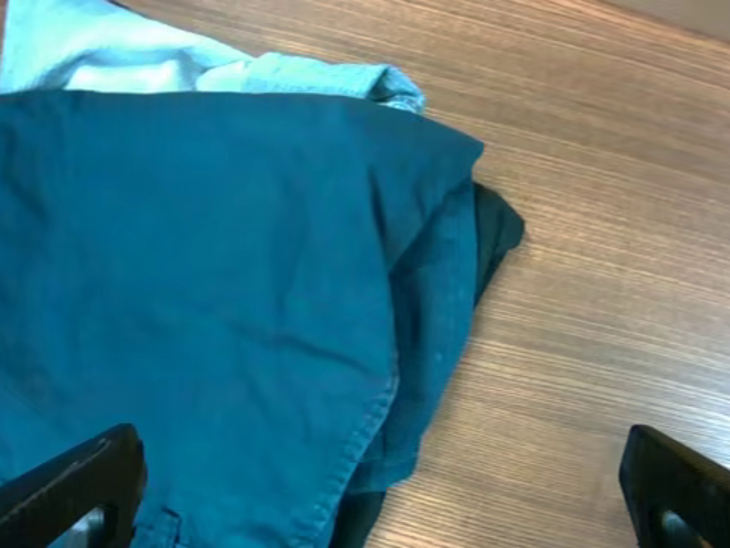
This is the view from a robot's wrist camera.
Tell me whether the pale blue cloth at pixel (189, 69) is closer to the camera than pixel (353, 289). Write 1 for yes and 0 for no.
0
Tell me whether pixel (564, 110) is closer to the camera than pixel (149, 433). Write 1 for yes and 0 for no.
0
Tell me whether pixel (563, 433) is closer to the camera than pixel (14, 423). Write 1 for yes and 0 for no.
0
Quick one: depth of pixel (379, 130) in centimeters?
22.1
